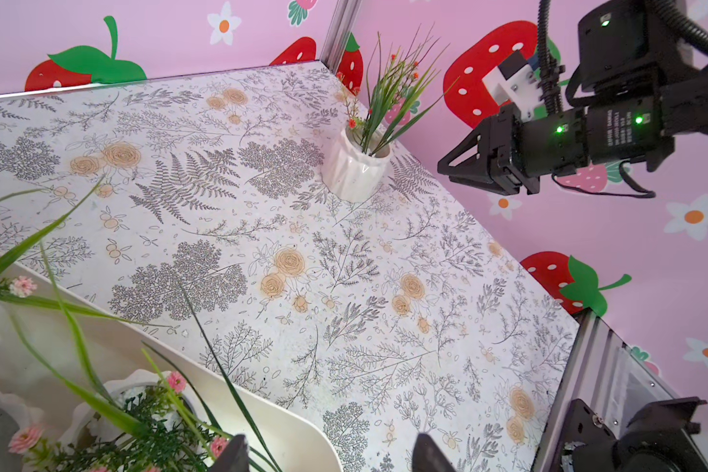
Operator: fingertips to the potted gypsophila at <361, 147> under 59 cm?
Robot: yes
